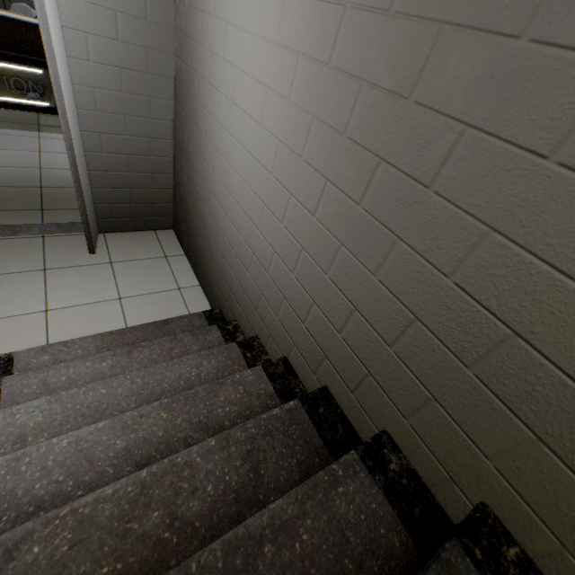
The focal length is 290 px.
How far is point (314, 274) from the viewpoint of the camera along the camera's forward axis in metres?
1.32

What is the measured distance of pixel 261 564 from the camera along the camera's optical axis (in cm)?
74

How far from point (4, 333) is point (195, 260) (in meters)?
1.49

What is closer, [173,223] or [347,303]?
[347,303]

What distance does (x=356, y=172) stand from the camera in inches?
40.1

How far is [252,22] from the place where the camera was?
4.54ft

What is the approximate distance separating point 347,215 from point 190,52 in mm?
1958

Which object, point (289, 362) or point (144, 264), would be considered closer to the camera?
point (289, 362)

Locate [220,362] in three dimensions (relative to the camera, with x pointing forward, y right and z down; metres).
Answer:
(1.72, -0.40, 0.45)

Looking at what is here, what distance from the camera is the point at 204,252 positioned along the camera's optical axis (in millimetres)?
2590

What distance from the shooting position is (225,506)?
0.95 metres

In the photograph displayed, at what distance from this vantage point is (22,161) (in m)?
3.62

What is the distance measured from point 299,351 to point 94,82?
2.58 meters

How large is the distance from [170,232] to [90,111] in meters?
1.32

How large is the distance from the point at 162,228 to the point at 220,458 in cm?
292

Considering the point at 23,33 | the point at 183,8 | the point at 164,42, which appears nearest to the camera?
the point at 183,8

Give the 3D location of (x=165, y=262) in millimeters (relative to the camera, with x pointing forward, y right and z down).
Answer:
(2979, -1261, -256)

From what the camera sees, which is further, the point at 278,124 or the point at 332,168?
the point at 278,124

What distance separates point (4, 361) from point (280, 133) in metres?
2.08

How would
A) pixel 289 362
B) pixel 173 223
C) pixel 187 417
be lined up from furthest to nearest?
pixel 173 223 > pixel 289 362 > pixel 187 417

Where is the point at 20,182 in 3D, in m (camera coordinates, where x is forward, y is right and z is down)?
(3.29, -3.06, -1.20)

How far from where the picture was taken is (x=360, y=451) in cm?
102

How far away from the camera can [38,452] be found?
106 cm
